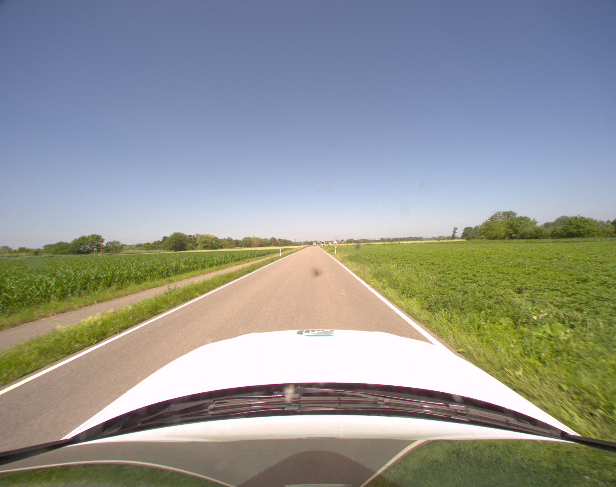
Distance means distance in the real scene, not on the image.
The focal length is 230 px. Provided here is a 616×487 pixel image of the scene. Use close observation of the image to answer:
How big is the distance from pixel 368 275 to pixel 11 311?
11.8 m

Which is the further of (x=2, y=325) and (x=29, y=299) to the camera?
(x=29, y=299)

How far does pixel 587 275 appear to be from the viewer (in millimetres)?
8229

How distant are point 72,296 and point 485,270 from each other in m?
16.9

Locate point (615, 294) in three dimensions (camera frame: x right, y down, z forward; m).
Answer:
(7.15, 1.22, 5.43)

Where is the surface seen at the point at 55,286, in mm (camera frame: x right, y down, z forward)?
(-9770, 1665, 8771)

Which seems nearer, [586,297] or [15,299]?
[586,297]

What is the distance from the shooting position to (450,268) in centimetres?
1158

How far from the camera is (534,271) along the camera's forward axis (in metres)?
9.68

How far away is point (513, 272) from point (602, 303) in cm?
537

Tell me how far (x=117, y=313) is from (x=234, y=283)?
4549mm

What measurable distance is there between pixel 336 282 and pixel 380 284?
72.7 inches

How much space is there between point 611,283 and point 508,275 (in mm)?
2484

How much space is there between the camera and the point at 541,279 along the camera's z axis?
7809 mm

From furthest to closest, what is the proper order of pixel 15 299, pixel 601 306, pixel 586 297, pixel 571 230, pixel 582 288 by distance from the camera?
pixel 571 230
pixel 15 299
pixel 582 288
pixel 586 297
pixel 601 306

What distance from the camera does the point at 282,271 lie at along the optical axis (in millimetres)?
12930

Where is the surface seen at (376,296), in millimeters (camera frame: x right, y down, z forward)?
(1831, 1534, 6551)

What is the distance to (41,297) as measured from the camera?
773 cm

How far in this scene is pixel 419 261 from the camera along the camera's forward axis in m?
14.6

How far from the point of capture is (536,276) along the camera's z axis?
8.63 m

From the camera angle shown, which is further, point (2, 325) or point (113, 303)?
point (113, 303)

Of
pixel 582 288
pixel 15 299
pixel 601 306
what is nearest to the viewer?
pixel 601 306

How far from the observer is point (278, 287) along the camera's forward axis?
8200 mm
